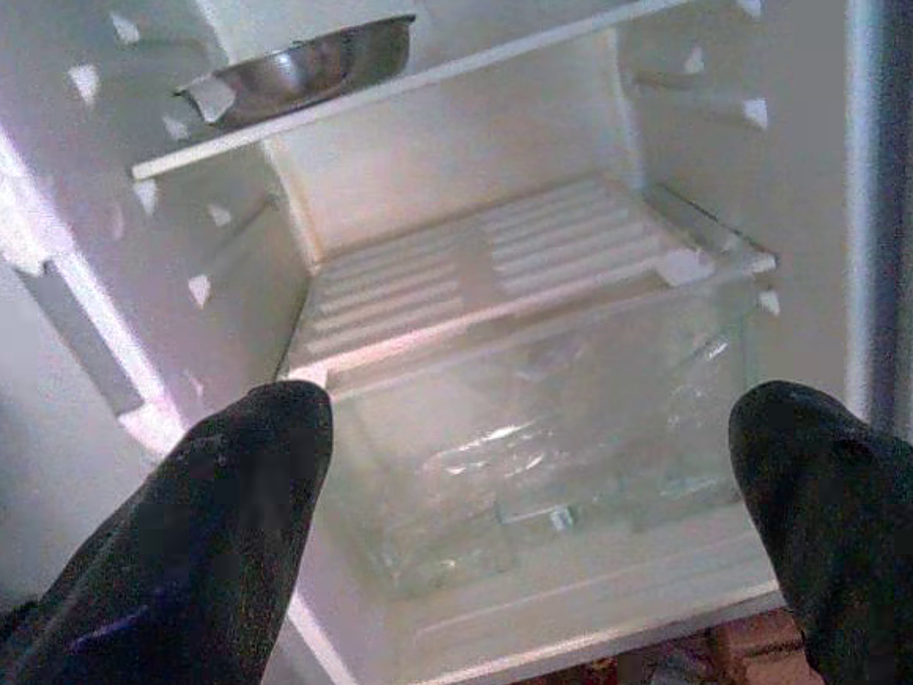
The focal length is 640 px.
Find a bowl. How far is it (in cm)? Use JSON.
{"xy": [301, 62], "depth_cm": 35.9}
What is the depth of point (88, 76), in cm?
37.5
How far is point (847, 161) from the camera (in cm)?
30.9
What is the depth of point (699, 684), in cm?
68.1
